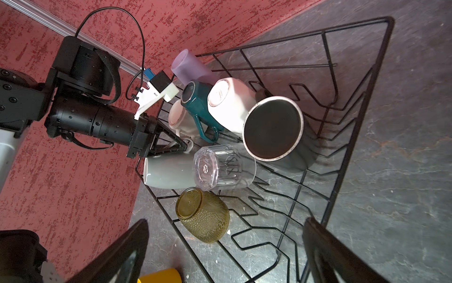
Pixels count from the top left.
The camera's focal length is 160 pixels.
Q1. Which one, the white mug located at (x=231, y=98) or the black mug located at (x=280, y=139), is closer to the gripper's fingertips?
A: the white mug
B: the black mug
A1. B

Q2. The black mug located at (x=280, y=139) is the target. Does the dark teal cup located at (x=193, y=100) need to go farther from the camera or closer to it to reach it? Choose one.
A: farther
B: closer
A2. B

Q3. to avoid bumping into the dark teal cup located at (x=193, y=100), should the gripper go left or right?
A: right
B: left
A3. A

